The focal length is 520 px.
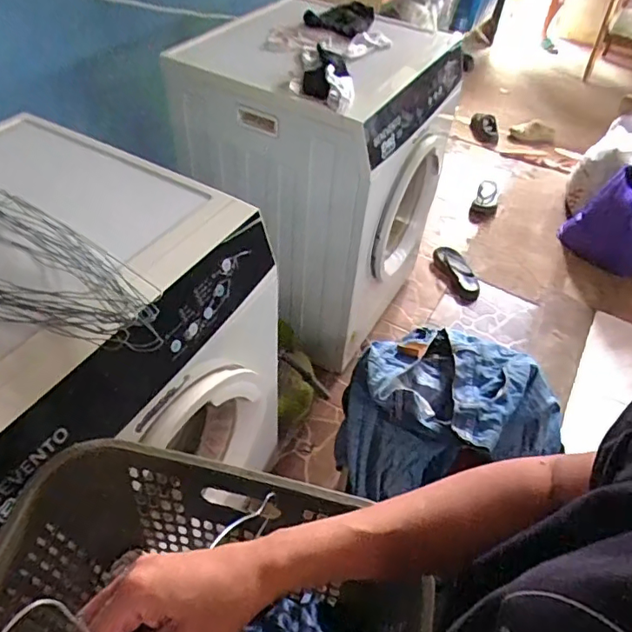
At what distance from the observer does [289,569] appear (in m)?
0.31

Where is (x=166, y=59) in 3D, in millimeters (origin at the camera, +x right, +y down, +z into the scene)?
(-370, -635, 1295)

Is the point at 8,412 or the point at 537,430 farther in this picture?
the point at 537,430

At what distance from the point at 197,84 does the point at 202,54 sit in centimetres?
7.0

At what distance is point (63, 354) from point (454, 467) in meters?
0.77

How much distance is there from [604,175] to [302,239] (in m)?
1.37

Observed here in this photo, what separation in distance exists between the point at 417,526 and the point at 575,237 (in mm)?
2083

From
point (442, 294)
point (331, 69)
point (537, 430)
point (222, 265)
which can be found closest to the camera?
point (222, 265)

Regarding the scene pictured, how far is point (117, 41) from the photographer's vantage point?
62.69 inches

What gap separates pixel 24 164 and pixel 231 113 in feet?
1.64

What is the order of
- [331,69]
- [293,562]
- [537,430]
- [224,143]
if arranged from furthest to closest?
1. [224,143]
2. [331,69]
3. [537,430]
4. [293,562]

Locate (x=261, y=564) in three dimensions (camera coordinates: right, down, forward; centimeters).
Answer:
(-3.2, 14.7, 30.8)

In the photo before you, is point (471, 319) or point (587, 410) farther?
point (471, 319)

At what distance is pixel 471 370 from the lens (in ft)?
3.61

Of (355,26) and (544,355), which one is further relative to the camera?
(544,355)

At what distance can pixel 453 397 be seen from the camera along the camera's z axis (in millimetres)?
1059

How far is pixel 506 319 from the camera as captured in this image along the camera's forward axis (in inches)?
71.82

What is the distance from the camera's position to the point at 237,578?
303 millimetres

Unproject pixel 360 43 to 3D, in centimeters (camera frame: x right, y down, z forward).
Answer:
(12.0, -73.9, 141.0)

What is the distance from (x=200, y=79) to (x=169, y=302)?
788 mm

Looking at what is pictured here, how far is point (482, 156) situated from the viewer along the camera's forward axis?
2631mm

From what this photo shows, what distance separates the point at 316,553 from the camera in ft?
1.04

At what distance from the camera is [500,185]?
235.1cm
